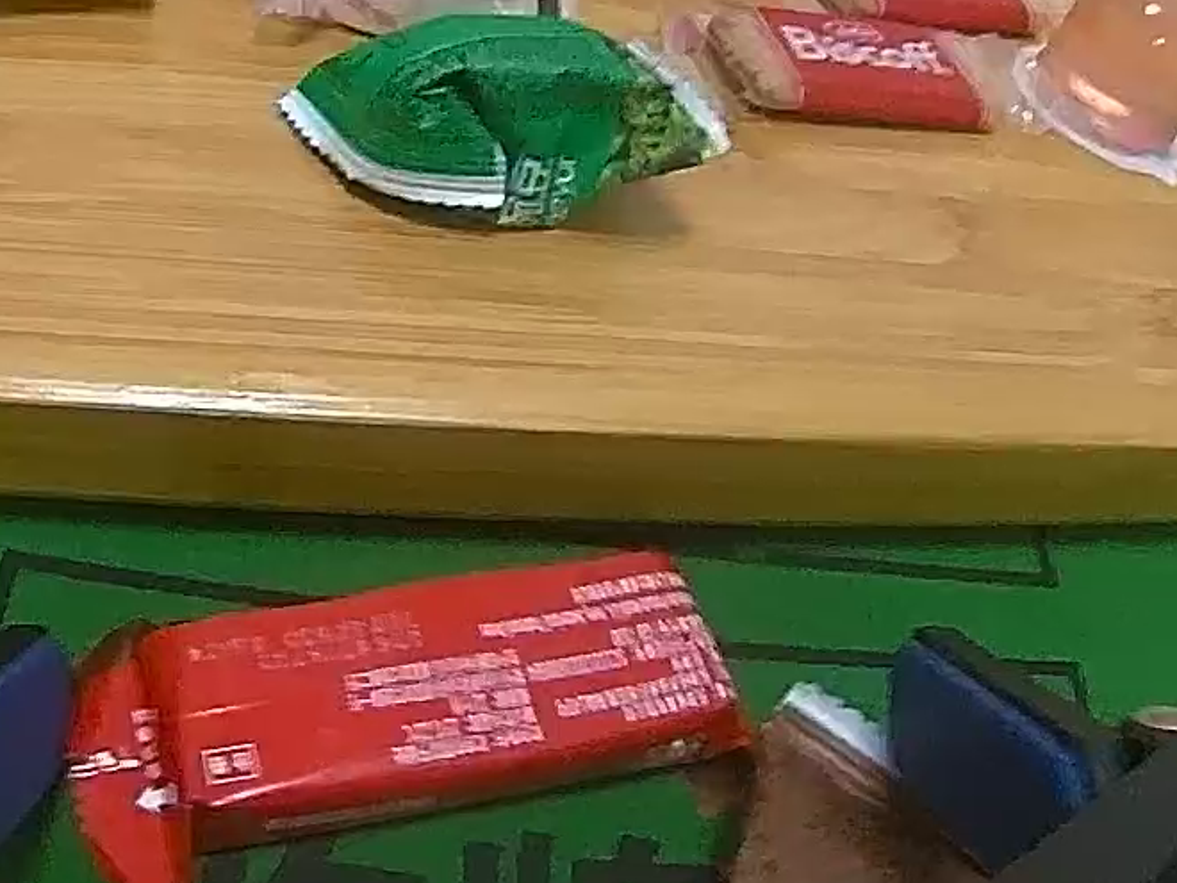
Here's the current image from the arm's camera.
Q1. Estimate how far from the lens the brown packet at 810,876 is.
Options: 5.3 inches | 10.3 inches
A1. 5.3 inches

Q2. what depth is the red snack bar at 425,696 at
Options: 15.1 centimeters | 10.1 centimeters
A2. 15.1 centimeters

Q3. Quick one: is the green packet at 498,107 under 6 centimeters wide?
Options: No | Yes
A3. Yes

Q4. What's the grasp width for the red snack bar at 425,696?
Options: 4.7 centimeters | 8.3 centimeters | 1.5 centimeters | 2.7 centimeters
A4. 2.7 centimeters

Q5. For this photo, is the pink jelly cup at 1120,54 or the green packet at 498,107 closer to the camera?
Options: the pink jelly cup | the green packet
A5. the green packet

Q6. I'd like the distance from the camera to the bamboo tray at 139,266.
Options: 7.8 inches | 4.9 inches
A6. 7.8 inches

